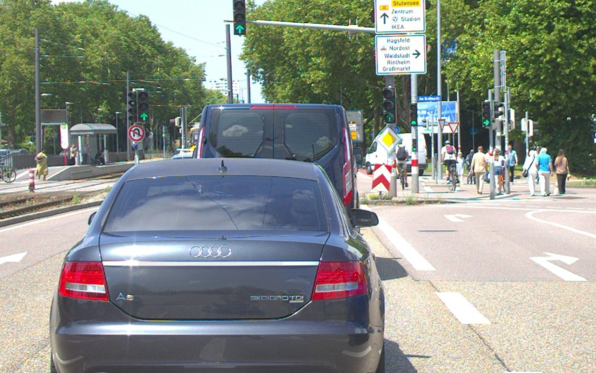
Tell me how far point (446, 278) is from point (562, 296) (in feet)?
7.66

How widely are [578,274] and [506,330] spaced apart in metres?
6.13

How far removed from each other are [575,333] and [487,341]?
3.41ft

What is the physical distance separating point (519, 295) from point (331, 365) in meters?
8.85

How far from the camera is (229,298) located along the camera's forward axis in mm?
8168

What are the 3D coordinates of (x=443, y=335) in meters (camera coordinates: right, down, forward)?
(1.17, 1.19, 13.00)

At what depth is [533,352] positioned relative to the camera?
12.0m

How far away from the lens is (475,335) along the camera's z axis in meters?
13.0

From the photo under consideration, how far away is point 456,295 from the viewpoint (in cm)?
1659

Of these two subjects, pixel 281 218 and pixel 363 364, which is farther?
pixel 281 218

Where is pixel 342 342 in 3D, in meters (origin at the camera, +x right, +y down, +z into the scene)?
(0.22, 0.78, 8.15)

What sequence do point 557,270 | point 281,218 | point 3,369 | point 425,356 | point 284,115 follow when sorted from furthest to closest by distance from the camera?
point 557,270
point 284,115
point 425,356
point 3,369
point 281,218

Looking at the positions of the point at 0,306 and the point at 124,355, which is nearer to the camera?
the point at 124,355

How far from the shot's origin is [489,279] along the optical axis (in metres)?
18.8

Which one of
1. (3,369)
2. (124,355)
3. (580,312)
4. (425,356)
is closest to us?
(124,355)

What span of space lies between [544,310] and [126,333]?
305 inches

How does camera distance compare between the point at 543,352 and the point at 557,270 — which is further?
the point at 557,270

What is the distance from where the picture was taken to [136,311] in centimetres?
815

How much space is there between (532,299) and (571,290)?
1287mm

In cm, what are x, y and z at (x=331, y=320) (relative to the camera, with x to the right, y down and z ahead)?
(17, 67, 811)

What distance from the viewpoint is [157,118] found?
56.1 meters

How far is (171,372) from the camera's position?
807 centimetres

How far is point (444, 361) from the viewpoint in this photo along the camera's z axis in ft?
37.4
